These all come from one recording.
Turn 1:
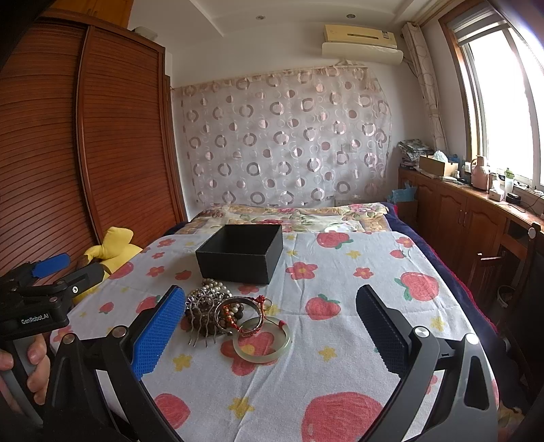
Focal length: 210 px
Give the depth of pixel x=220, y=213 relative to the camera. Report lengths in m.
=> 1.47 m
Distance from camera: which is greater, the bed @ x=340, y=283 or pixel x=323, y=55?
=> pixel x=323, y=55
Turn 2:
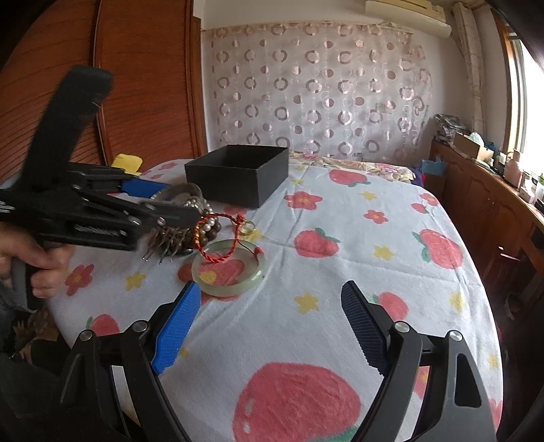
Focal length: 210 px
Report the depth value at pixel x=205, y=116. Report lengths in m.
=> 2.12 m
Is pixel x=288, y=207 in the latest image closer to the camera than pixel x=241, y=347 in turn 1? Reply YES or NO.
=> NO
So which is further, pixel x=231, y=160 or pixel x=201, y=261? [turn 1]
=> pixel x=231, y=160
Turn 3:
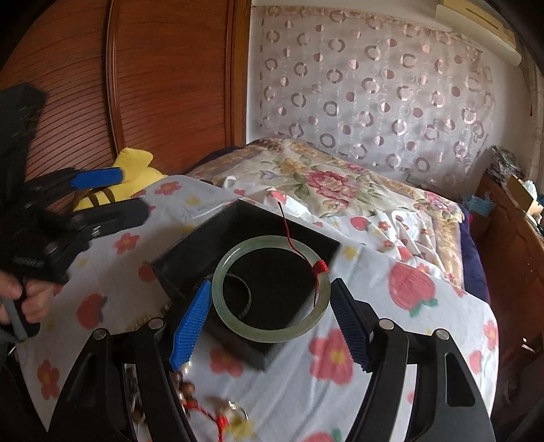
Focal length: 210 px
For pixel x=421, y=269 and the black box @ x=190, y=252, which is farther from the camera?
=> pixel x=421, y=269
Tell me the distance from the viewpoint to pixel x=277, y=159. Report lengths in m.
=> 1.09 m
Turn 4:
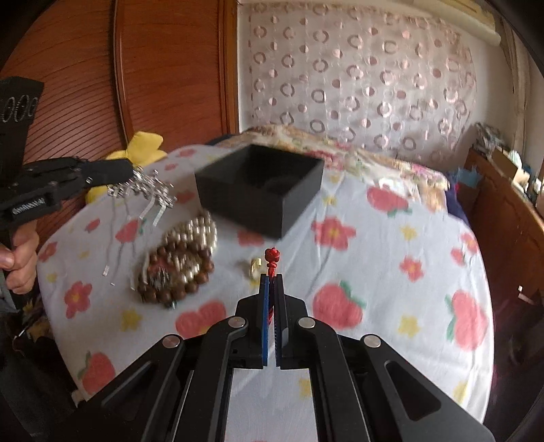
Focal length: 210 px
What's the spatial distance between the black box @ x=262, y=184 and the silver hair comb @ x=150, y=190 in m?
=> 0.21 m
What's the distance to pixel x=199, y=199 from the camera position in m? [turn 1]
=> 2.40 m
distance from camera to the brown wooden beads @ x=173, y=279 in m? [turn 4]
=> 0.18 m
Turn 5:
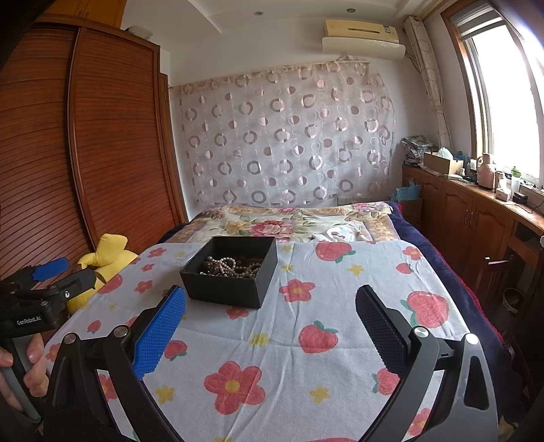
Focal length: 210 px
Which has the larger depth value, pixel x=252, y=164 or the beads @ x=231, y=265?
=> pixel x=252, y=164
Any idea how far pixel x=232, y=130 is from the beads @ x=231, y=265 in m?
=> 1.99 m
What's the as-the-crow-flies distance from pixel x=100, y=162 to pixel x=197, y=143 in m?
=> 1.51 m
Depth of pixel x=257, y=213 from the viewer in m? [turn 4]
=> 0.23 m
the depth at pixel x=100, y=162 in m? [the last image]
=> 0.72 m
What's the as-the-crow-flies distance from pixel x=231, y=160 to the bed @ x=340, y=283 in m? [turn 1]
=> 2.11 m
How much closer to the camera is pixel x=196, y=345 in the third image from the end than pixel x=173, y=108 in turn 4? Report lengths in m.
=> 0.70 m
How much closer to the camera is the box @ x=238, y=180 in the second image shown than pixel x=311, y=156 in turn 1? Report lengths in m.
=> 1.79 m
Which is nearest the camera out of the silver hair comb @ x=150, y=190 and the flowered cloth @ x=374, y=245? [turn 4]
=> the silver hair comb
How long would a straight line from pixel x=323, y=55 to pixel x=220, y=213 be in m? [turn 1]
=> 1.92 m
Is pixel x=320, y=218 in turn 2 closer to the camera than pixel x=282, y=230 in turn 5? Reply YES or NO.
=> YES
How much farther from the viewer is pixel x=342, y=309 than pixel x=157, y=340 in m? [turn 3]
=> 0.03 m
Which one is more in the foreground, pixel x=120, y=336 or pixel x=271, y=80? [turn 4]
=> pixel x=120, y=336
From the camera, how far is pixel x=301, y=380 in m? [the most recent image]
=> 0.18 m
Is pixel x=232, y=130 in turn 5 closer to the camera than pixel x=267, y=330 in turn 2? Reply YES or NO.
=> NO
